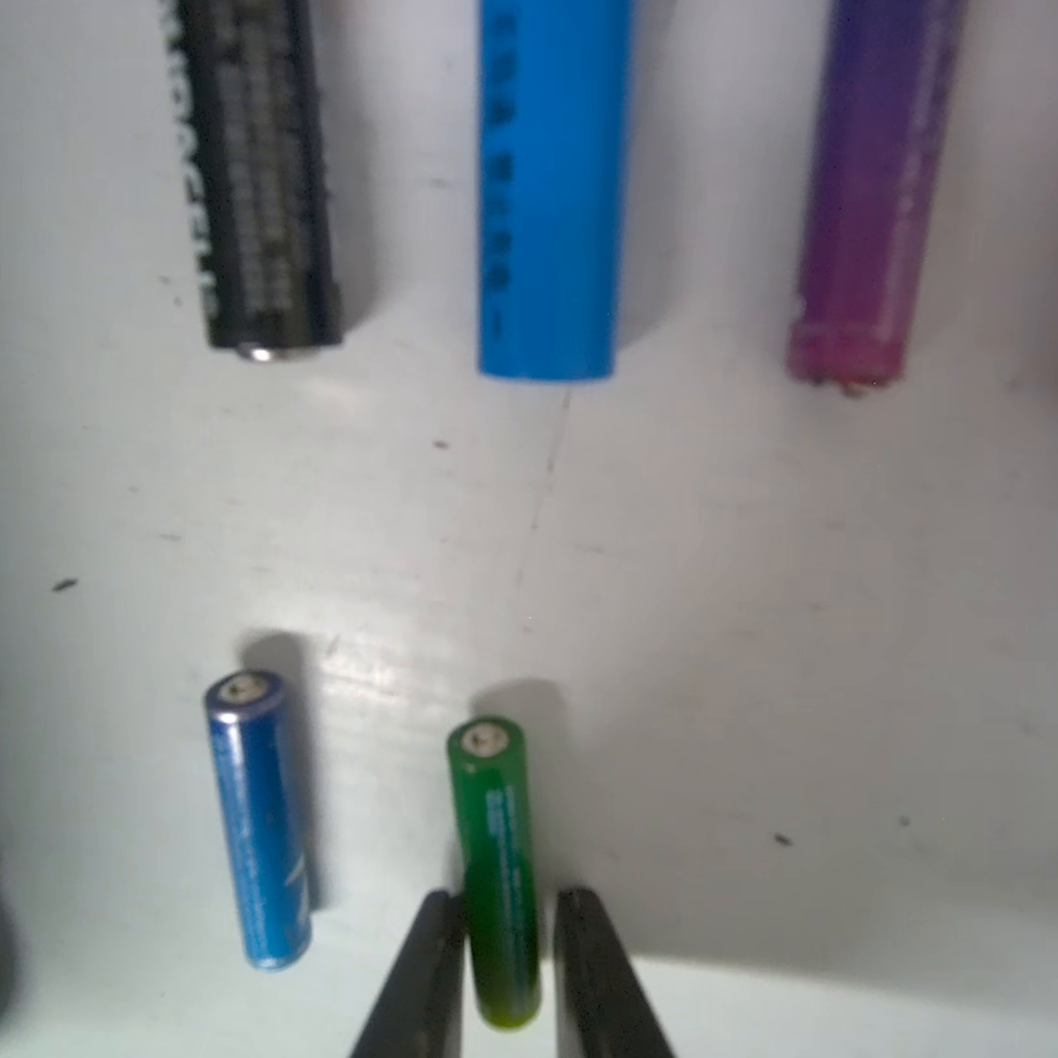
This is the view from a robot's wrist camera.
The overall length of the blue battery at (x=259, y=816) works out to 4.4 cm.
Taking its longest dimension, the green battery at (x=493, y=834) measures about 4.5 cm.
